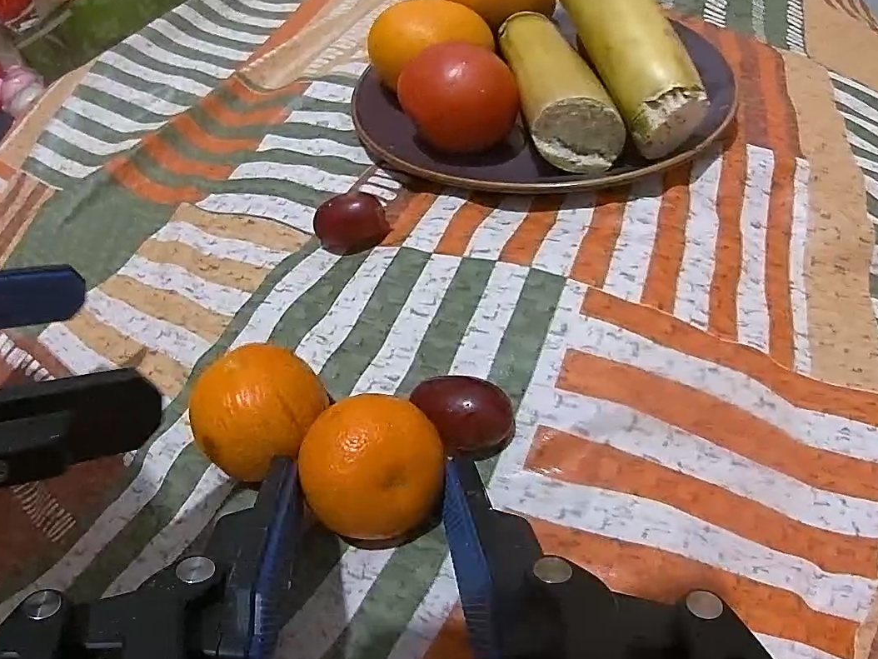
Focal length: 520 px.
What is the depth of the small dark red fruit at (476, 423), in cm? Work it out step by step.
Real size ≈ 2.3 cm
Opposite edges: (444, 377), (496, 451)
Size in pixels = √((496 - 444)² + (451 - 377)²) = 90 px
Depth = focal length · real size / size in pixels = 520 · 2.3 / 90 = 13.3 cm
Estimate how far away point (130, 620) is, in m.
0.062
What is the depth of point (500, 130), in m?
0.187
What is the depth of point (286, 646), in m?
0.102
